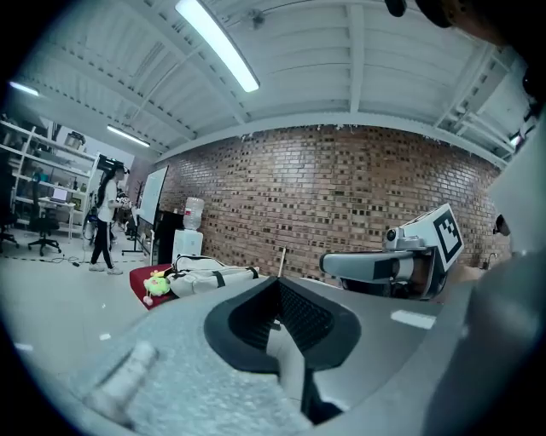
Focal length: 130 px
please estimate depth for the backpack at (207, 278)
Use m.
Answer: 0.39 meters
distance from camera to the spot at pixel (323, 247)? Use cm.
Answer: 124 centimeters
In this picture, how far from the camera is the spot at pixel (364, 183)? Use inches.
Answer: 46 inches
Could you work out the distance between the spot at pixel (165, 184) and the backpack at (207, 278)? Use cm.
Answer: 349 centimeters
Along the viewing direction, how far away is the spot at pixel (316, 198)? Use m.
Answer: 1.33 meters
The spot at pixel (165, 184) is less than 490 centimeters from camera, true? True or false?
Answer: true
